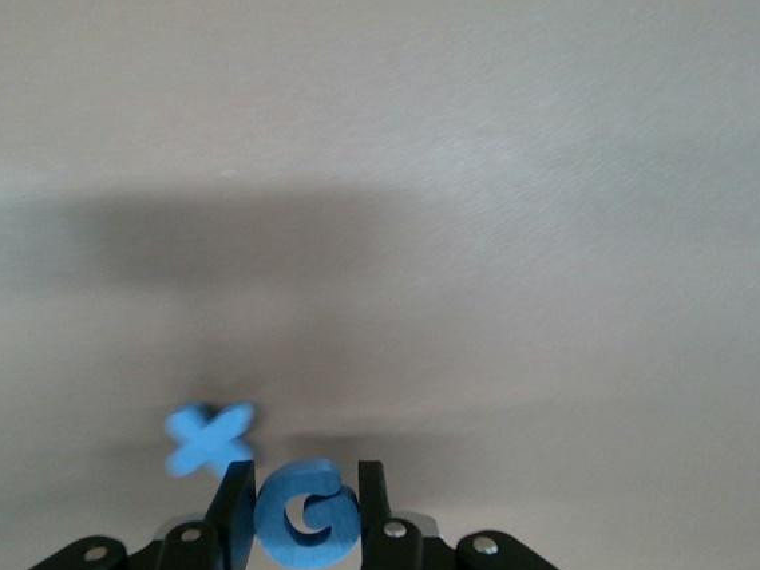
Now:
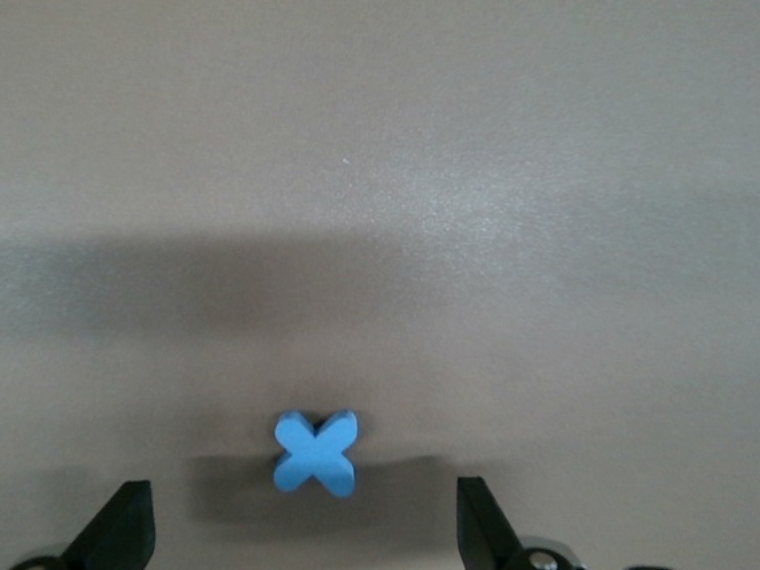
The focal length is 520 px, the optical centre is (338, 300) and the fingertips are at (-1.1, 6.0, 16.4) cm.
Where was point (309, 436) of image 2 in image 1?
[201, 426]
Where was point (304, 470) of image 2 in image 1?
[194, 458]
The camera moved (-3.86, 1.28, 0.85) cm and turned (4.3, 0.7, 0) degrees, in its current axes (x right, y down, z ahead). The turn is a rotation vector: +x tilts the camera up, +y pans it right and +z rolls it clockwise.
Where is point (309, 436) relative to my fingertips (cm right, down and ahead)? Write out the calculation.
In image 1: (201, 426)
Lens distortion: small
With the camera's turn undone = (201, 426) rotated by (-4.3, -0.7, 0) degrees = (191, 469)
Disparity in x = 191 - 309 = -118 px
Pixels from centre = 191 - 338 = -147 px
Depth = (focal length × move right - pixels from centre × move ahead) / disparity = (520 × (-3.86) - (-147) × 0.85) / (-118) = (-2007.2 - (-124.95)) / (-118) = -1882.25 / (-118) = 16.0 cm
Right of the camera = (x - centre x) × depth / focal length = (309 - 338) × 16.0 / 520 = -0.9 cm
Down from the camera = (y - centre y) × depth / focal length = (436 - 300) × 16.0 / 520 = 4.2 cm
From the fingertips = (right, down, depth) - fingertips = (-0.9, 4.2, 16.0) - (-1.1, 6.0, 16.4) = (0.2, -1.8, -0.4) cm
Would the fingertips close on that exact spot? no
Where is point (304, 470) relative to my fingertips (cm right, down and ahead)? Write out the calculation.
In image 1: (194, 458)
Lens distortion: small
With the camera's turn undone = (194, 458) rotated by (-4.3, -0.7, 0) degrees = (183, 502)
Disparity in x = 183 - 304 = -121 px
Pixels from centre = 183 - 338 = -155 px
Depth = (focal length × move right - pixels from centre × move ahead) / disparity = (520 × (-3.86) - (-155) × 0.85) / (-121) = (-2007.2 - (-131.75)) / (-121) = -1875.45 / (-121) = 15.5 cm
Right of the camera = (x - centre x) × depth / focal length = (304 - 338) × 15.5 / 520 = -1.0 cm
Down from the camera = (y - centre y) × depth / focal length = (470 - 300) × 15.5 / 520 = 5.1 cm
From the fingertips = (right, down, depth) - fingertips = (-1.0, 5.1, 15.5) - (-1.1, 6.0, 16.4) = (0.1, -0.9, -0.9) cm
Would the fingertips close on that exact spot? yes
